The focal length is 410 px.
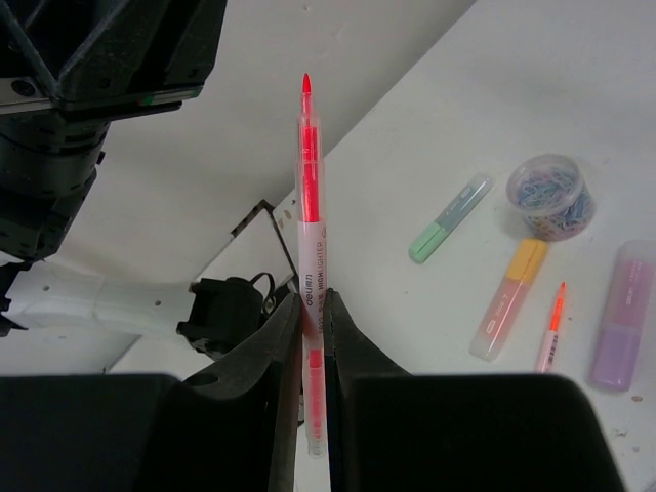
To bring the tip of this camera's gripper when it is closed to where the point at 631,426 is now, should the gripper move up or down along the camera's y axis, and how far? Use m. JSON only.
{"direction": "down", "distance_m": 0.101}

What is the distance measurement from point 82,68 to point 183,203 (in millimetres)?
613

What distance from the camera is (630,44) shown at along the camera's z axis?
0.404 metres

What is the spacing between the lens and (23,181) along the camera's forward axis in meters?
0.220

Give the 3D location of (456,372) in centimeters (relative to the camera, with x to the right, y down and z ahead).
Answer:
(12.0, 11.7, 38.3)

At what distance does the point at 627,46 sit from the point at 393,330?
1.231 feet

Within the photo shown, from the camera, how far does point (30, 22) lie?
0.126 metres

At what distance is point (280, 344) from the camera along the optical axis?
95 millimetres

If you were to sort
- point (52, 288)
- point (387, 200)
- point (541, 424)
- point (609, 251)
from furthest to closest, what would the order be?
1. point (387, 200)
2. point (52, 288)
3. point (609, 251)
4. point (541, 424)

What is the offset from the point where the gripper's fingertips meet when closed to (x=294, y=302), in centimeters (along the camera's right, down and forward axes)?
(-0.6, -0.2, -1.9)

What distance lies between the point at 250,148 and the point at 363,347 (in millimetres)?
639

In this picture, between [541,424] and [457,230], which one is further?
[457,230]

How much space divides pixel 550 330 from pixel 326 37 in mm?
522

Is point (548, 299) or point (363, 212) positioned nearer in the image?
point (548, 299)

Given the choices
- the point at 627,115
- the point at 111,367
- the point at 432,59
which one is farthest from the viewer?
the point at 111,367

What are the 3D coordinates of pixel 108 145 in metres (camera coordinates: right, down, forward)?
(-0.337, -0.158, 0.611)

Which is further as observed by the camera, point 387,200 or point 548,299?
point 387,200

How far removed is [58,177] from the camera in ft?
0.713

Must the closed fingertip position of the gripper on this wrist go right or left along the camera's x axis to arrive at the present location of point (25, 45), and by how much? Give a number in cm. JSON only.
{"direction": "left", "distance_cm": 9.4}

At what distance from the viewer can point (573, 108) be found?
1.357ft

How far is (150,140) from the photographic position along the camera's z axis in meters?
0.629

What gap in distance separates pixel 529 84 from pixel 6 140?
49.4 centimetres

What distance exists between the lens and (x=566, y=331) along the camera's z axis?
0.322 meters

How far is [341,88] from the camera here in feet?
2.207

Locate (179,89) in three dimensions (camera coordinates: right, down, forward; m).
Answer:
(-0.060, -0.064, 0.161)

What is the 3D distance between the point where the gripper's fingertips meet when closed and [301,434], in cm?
6.2

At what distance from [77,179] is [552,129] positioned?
0.429 m
